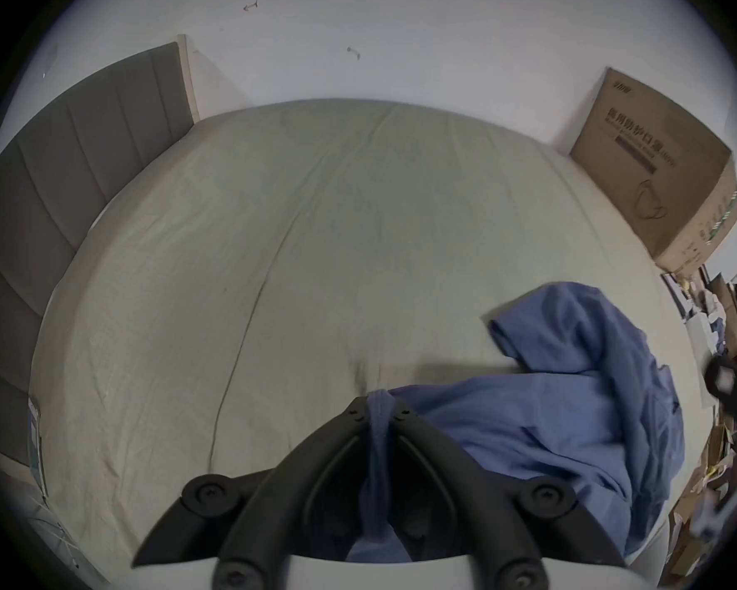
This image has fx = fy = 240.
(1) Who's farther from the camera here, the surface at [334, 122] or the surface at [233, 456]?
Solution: the surface at [334, 122]
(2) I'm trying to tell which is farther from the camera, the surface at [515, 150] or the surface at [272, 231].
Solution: the surface at [515, 150]
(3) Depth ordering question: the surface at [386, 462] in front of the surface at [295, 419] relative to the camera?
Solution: yep
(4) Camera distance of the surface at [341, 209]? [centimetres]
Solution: 26.3 cm
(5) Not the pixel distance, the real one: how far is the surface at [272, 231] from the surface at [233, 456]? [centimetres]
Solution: 21.6 cm
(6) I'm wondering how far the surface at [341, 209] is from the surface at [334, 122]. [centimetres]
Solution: 34.3 cm
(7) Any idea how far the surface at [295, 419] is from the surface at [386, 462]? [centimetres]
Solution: 9.4 cm
